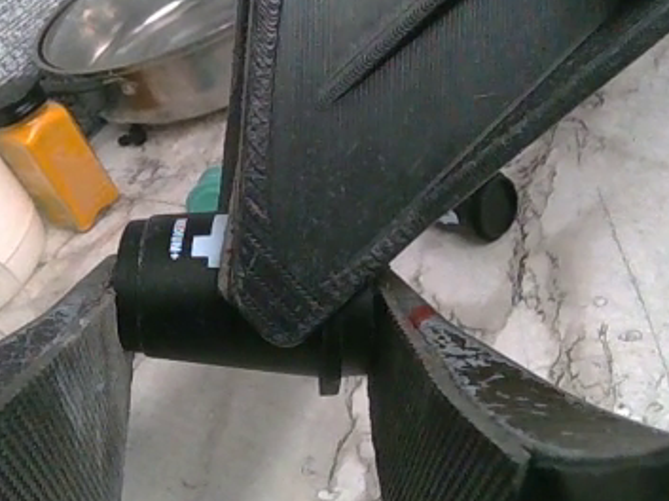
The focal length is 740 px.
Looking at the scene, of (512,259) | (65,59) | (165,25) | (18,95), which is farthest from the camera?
(165,25)

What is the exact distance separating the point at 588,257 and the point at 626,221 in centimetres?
2.9

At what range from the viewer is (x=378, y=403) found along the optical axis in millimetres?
130

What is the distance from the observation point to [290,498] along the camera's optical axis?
0.32 metres

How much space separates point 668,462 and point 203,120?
546 mm

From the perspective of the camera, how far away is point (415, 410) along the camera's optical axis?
0.327ft

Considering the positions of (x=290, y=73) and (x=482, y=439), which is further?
(x=290, y=73)

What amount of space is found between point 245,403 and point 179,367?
0.162 feet

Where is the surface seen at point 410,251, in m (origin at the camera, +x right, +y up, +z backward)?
(0.039, 0.000, -0.396)

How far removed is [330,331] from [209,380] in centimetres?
25.8

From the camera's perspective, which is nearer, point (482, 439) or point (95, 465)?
point (482, 439)

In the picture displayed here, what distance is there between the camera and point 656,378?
30.6 cm

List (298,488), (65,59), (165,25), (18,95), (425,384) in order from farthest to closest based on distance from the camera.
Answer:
(165,25) > (65,59) > (18,95) > (298,488) > (425,384)

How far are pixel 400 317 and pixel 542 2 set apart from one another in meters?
0.05

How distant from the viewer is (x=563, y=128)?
42.9 cm

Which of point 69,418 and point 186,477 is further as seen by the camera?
point 186,477

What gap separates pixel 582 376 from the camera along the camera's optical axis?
0.32m

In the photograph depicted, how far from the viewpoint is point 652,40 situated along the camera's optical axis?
3.93 inches

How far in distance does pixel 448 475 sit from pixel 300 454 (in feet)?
0.83

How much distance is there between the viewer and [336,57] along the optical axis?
4.08 inches

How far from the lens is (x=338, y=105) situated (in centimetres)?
10.4

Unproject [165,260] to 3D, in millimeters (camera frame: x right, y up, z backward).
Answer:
(-30, -2, -130)

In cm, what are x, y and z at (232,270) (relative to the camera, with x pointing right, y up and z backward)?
(-1.5, -0.3, -10.8)
